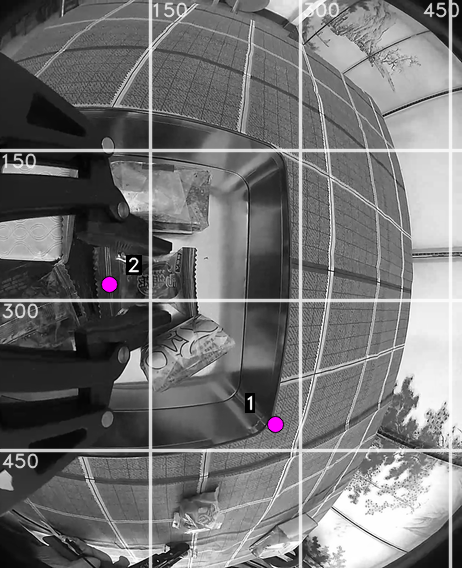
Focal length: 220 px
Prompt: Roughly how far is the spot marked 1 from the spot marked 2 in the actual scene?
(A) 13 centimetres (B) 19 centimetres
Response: (B) 19 centimetres

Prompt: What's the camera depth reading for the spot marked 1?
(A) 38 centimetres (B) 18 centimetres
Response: (B) 18 centimetres

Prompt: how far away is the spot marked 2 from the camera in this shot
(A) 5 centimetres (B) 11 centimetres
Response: (B) 11 centimetres

